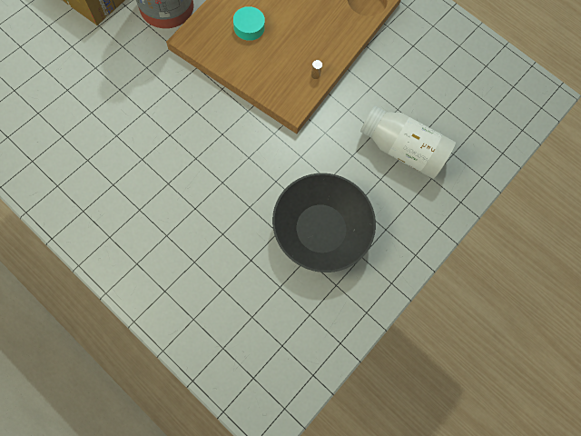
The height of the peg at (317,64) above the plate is 1.9 centimetres.
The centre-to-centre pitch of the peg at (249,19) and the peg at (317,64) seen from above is 9.3 centimetres.
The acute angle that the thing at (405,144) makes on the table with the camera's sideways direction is 31 degrees.
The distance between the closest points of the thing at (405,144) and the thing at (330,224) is 5.3 centimetres.
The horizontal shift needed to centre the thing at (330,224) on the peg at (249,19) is 23.9 centimetres.
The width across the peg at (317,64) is 1.0 centimetres.
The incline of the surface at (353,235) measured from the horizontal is 43 degrees.
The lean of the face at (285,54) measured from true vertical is 90 degrees.
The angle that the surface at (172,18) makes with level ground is 89 degrees.
